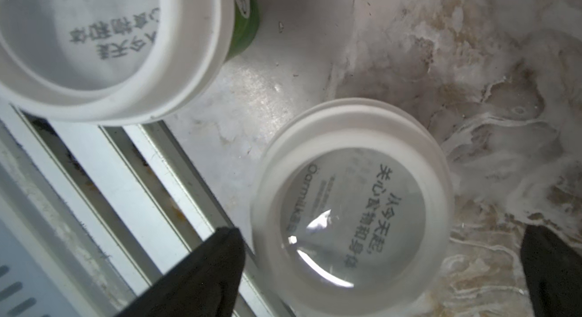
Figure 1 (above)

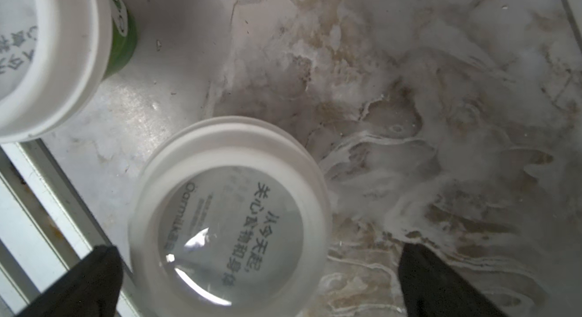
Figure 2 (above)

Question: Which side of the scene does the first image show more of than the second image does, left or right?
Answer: left

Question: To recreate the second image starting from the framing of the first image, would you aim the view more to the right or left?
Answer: right

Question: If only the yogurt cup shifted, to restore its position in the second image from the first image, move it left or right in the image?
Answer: left

